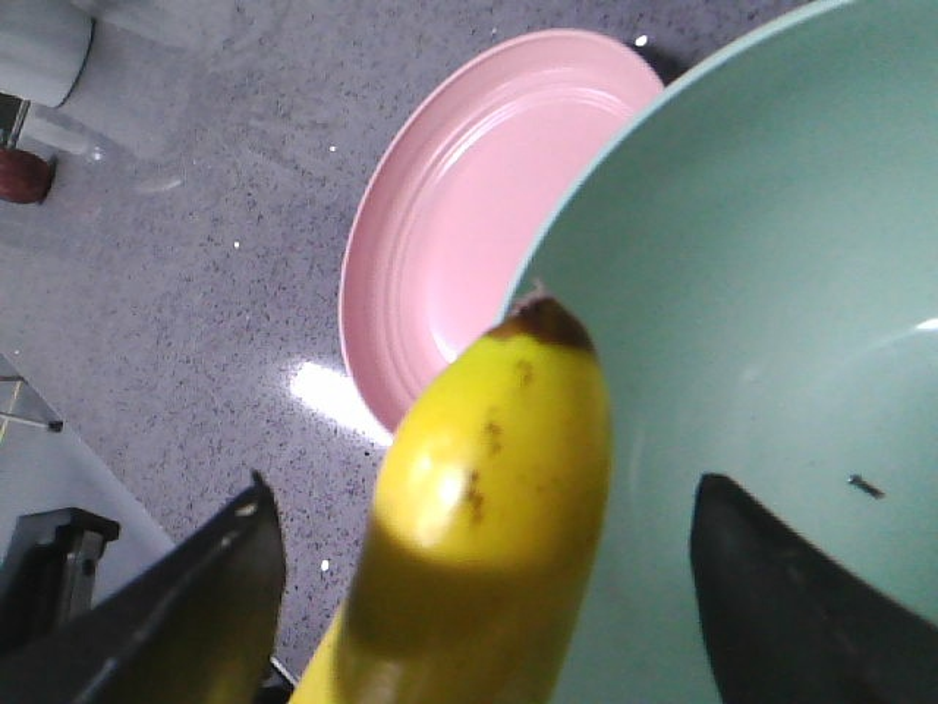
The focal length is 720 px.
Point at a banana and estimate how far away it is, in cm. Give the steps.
Location: (458, 612)
Edges: (377, 483), (590, 566)
Size in pixels = sqrt((590 - 377)**2 + (566 - 483)**2) = 229 px
Real size ~ 3.3 cm
Distance = focal length * real size / size in pixels = 720 * 3.3 / 229 = 10.4 cm
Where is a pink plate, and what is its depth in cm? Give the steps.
Location: (466, 184)
Edges: (346, 364), (587, 32)
Size in pixels = sqrt((587 - 346)**2 + (364 - 32)**2) = 410 px
Real size ~ 19.7 cm
Distance = focal length * real size / size in pixels = 720 * 19.7 / 410 = 34.6 cm
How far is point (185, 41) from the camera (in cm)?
73.7
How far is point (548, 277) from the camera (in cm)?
21.1
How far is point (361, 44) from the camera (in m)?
0.49
